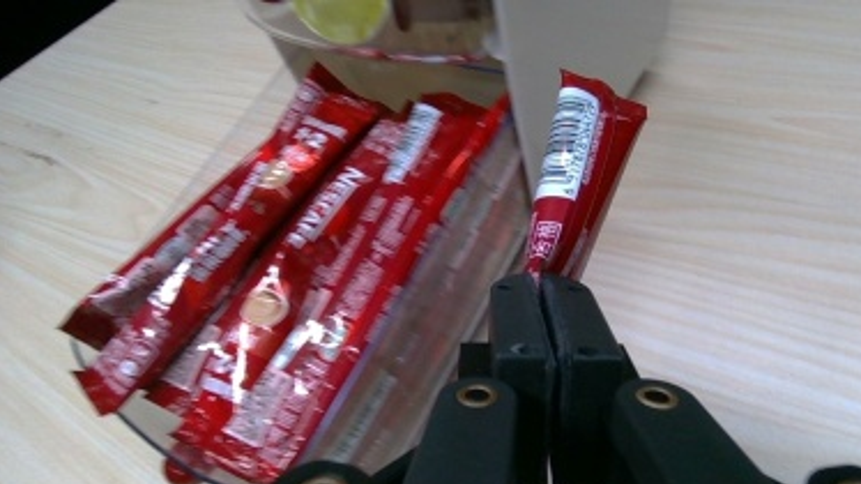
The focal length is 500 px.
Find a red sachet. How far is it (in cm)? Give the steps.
Pixel: (146, 346)
Edge pixels: (94, 402), (354, 97)
Apparent size = sqrt((354 - 94)**2 + (402 - 97)**2) = 401 px
Physical size ~ 15.0 cm
Distance from the camera = focal length * physical size / apparent size = 500 * 15.0 / 401 = 18.7 cm
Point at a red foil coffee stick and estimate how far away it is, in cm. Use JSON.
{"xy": [578, 171], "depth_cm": 11.1}
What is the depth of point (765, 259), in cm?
21.4
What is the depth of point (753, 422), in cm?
17.9
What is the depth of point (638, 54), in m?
0.26
